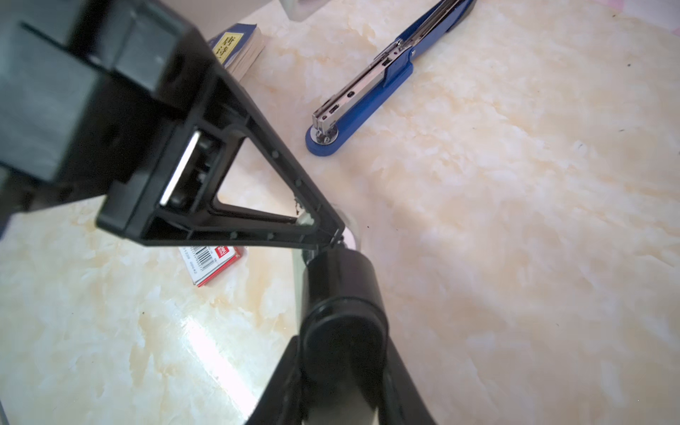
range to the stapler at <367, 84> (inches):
9.5
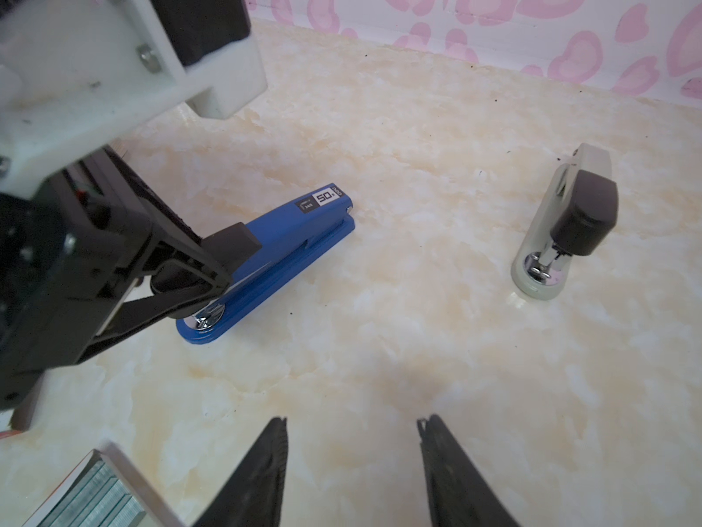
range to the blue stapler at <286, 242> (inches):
8.0
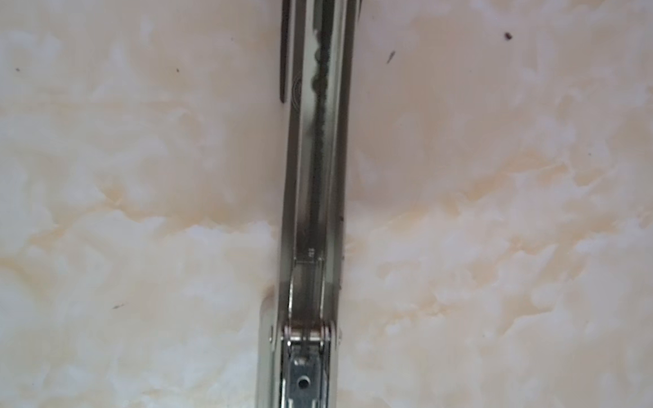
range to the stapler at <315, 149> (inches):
5.1
